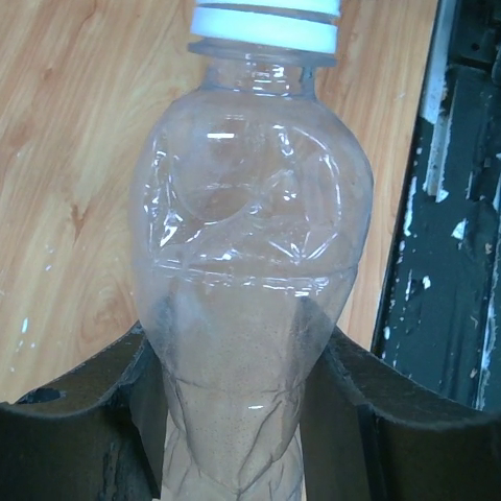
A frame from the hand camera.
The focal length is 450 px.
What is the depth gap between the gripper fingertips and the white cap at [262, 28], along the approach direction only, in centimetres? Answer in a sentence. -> Projected onto the approach axis, the distance from the fingertips to the white cap at [262, 28] comes to 0.6 cm.
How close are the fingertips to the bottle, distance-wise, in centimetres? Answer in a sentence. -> The separation between the fingertips and the bottle measures 6.5 cm.
